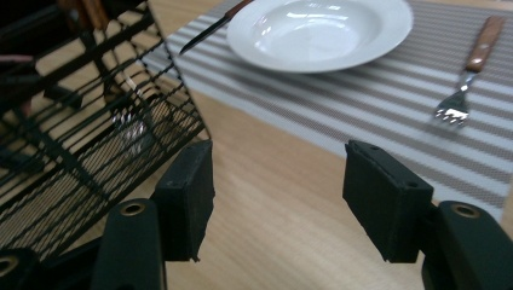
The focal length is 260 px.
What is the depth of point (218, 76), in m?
0.319
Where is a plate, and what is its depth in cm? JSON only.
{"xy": [321, 30], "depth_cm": 34.0}
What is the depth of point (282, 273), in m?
0.171
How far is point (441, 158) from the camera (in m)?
0.204
